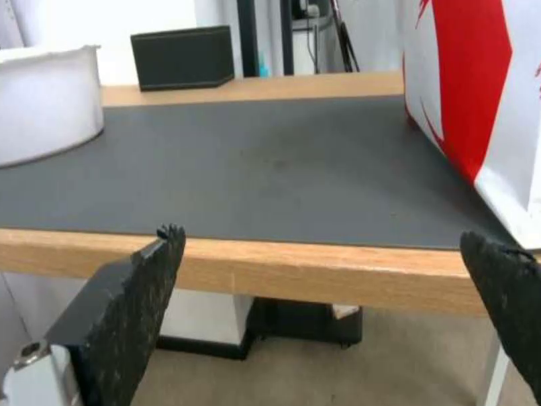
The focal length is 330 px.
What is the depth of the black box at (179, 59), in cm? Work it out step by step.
Actual size: about 22.6 cm
Edge pixels: (136, 64), (232, 54)
Size in the image = sqrt((232 - 136)^2 + (64 - 54)^2) = 97 px
Distance from the camera = focal length * actual size / size in the image = 330 * 22.6 / 97 = 76.9 cm
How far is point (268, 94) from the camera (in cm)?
66.1
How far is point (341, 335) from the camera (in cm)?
126.7
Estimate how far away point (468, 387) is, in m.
1.137
